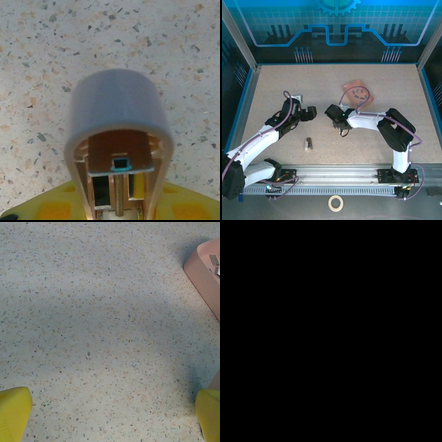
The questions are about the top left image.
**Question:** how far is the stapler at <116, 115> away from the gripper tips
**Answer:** Around 5.7 centimetres, I'd say.

